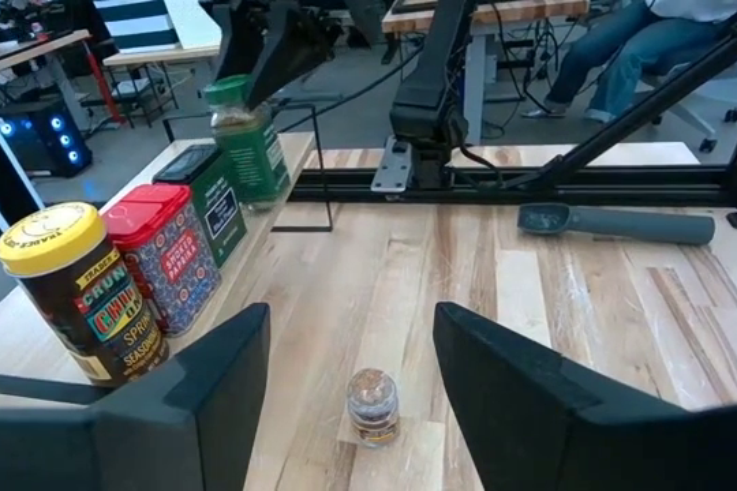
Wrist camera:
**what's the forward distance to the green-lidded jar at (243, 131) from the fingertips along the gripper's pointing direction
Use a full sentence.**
The forward offset of the green-lidded jar at (243, 131) from the gripper's fingertips along the gripper's pointing direction is 26.3 centimetres.

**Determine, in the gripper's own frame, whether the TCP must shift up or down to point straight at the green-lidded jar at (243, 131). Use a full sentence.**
For pointing at the green-lidded jar at (243, 131), the required vertical shift in the end effector's frame is up.

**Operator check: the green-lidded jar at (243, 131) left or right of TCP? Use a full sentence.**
To grasp the green-lidded jar at (243, 131), the jaws have to slide left.

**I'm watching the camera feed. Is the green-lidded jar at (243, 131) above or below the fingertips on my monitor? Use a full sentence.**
The green-lidded jar at (243, 131) appears above the fingertips in the image.

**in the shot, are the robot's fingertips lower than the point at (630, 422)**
No.

